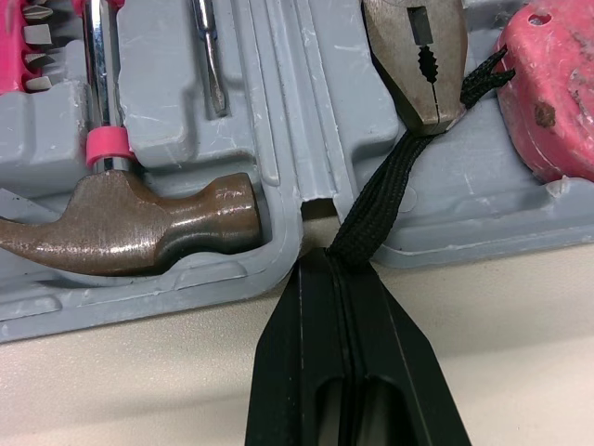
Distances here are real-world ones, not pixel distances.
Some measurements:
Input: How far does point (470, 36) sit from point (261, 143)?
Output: 6.9 cm
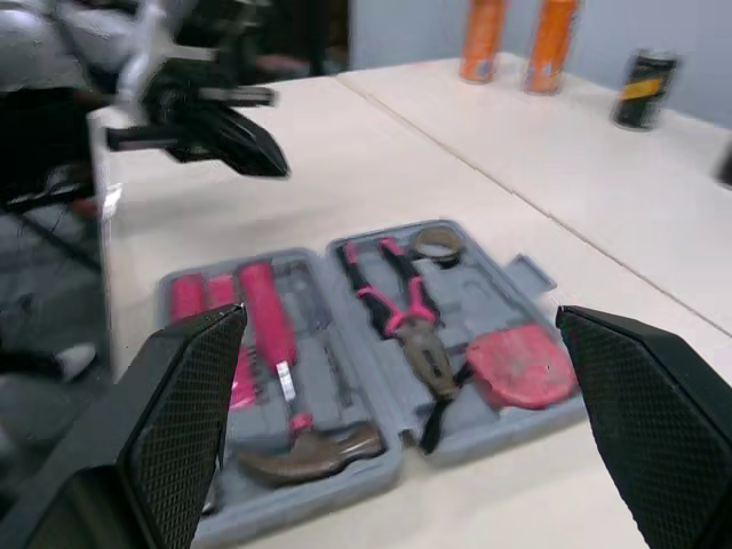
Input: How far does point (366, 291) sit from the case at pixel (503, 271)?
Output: 10.3 cm
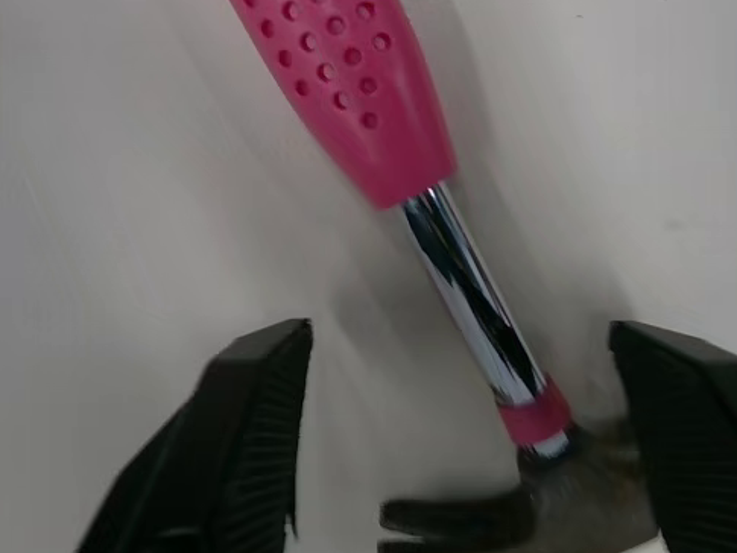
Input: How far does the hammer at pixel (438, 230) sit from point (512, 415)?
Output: 3.5 cm
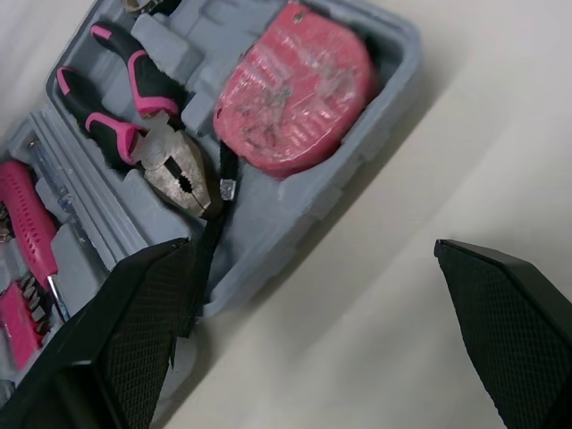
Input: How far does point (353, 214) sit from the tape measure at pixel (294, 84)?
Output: 4.9 cm
